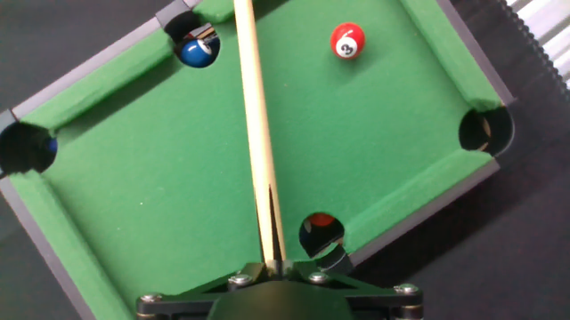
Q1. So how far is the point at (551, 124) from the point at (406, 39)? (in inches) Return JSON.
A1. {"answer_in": 6.6}

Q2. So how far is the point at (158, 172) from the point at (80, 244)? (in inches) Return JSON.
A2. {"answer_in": 2.9}

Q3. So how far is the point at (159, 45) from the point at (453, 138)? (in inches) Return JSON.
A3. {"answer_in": 8.9}

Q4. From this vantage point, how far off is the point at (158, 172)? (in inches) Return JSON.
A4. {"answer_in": 11.8}

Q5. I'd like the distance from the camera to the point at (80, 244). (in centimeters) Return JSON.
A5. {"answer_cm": 28.6}

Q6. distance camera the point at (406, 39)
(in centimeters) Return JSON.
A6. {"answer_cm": 30.6}

